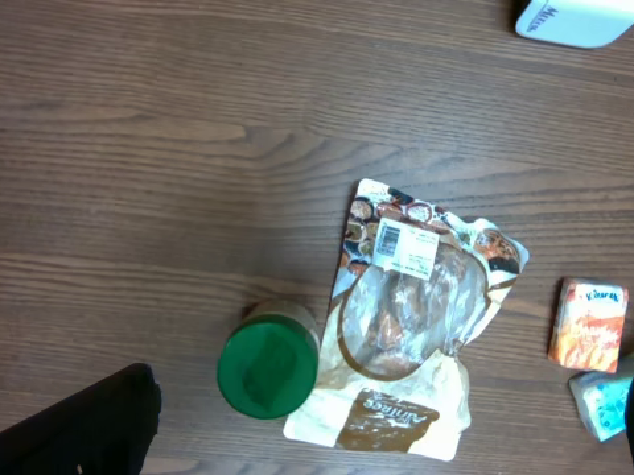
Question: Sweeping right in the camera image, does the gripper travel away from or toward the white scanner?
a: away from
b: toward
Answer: b

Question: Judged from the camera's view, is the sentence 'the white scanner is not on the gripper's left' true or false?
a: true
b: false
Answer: a

